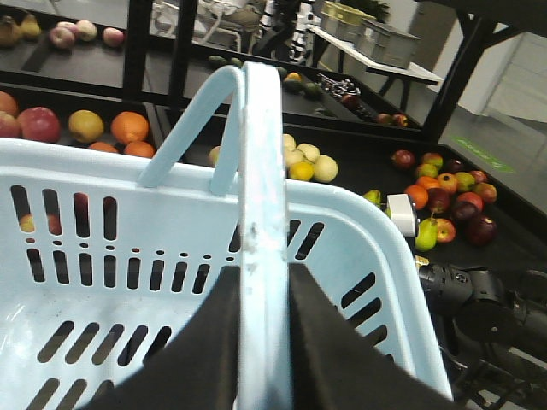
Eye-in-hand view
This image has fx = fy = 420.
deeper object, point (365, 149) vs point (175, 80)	Point (365, 149).
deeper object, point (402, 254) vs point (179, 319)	Point (179, 319).
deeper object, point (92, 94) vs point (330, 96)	Point (330, 96).
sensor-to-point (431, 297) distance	0.45 metres.
